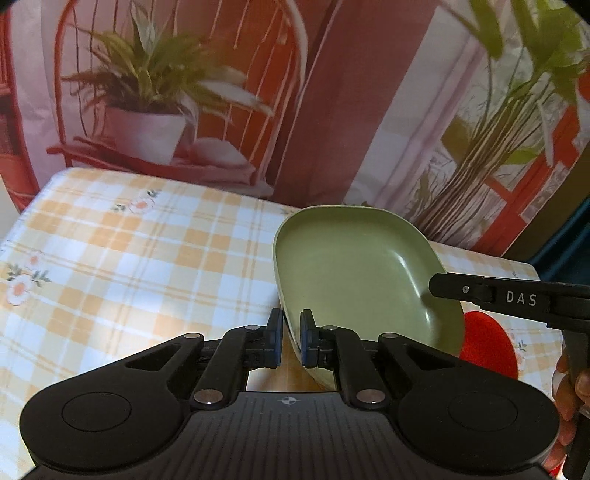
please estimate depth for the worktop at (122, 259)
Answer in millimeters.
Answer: In this image, the depth of the worktop at (122, 259) is roughly 245 millimeters.
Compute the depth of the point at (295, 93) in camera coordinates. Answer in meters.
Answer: Seen from the camera, the point at (295, 93) lies at a depth of 0.313 meters.
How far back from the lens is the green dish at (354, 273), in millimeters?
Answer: The estimated depth of the green dish at (354, 273) from the camera is 219 millimeters.
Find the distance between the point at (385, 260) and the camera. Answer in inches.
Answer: The camera sees the point at (385, 260) at a depth of 9.2 inches.
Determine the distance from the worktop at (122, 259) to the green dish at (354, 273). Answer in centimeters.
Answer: The worktop at (122, 259) and the green dish at (354, 273) are 22.6 centimeters apart.
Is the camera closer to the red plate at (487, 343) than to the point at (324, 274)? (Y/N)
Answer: N
